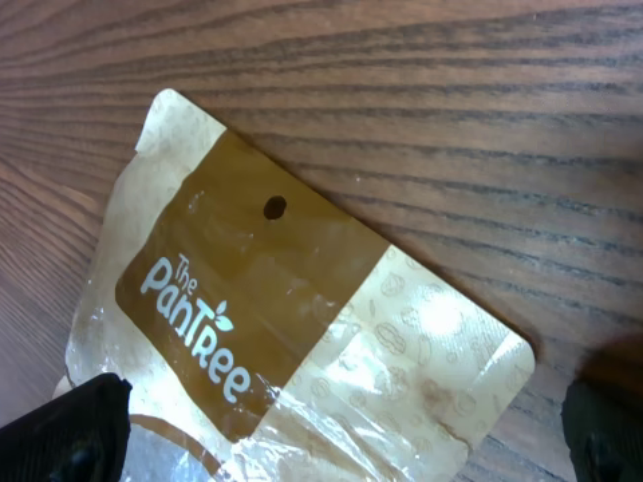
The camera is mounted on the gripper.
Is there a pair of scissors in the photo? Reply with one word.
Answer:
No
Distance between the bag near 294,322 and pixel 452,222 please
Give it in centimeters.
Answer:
5.2 cm
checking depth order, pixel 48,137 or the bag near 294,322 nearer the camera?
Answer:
The bag near 294,322
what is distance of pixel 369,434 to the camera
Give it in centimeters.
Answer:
11.5 cm
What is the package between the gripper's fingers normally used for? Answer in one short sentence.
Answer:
It is normally used to hold and store food.
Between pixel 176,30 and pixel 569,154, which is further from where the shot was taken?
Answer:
Pixel 176,30
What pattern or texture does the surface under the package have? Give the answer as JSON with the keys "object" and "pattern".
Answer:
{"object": "surface under the package", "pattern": "wood grain with dark streaks"}
